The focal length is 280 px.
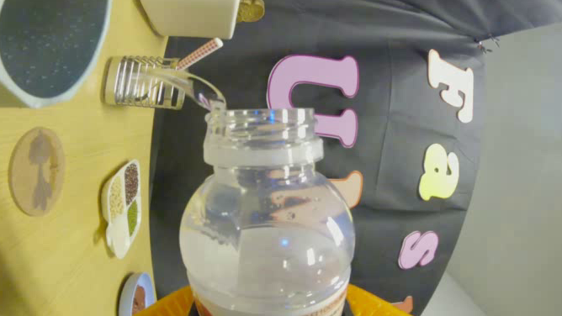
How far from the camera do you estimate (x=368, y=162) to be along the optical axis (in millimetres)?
891

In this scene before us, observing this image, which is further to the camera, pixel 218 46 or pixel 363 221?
pixel 363 221

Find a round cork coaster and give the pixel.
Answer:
[35,170]

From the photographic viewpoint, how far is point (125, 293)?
0.33 m

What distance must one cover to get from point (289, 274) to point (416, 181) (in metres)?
1.04

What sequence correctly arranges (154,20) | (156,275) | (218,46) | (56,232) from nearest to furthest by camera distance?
(56,232), (218,46), (154,20), (156,275)

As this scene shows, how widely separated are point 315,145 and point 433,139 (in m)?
1.09

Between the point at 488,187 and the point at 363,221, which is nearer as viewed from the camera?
the point at 363,221

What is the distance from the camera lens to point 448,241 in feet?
3.66

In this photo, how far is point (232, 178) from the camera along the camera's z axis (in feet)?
0.29

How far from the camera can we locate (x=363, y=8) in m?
0.84

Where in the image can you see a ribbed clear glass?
[143, 82]

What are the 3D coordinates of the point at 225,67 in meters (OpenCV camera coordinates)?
(-0.157, -0.296, 0.737)

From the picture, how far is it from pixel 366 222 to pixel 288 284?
35.90 inches

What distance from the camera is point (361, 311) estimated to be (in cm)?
9.9

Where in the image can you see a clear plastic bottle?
(267,229)

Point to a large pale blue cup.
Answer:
(24, 24)

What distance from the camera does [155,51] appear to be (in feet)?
1.57

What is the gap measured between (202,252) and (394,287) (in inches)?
48.50

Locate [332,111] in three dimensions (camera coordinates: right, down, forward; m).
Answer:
(0.161, -0.168, 0.840)

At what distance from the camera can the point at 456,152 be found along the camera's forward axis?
105.7 centimetres
